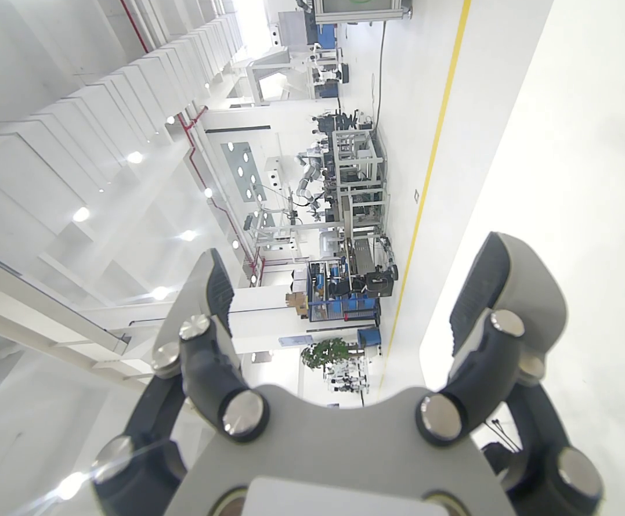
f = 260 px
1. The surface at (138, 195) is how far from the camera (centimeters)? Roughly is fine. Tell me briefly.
The camera is separated from the surface at (138, 195) by 432 centimeters.
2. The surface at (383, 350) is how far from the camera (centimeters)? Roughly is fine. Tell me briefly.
The camera is separated from the surface at (383, 350) by 556 centimeters.
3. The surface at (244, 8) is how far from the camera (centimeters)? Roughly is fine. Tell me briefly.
The camera is separated from the surface at (244, 8) by 448 centimeters.
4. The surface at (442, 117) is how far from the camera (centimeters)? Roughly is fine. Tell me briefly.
The camera is separated from the surface at (442, 117) by 181 centimeters.
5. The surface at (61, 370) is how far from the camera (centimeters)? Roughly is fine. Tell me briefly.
The camera is separated from the surface at (61, 370) by 402 centimeters.
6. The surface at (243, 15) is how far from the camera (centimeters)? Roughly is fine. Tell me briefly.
The camera is separated from the surface at (243, 15) by 456 centimeters.
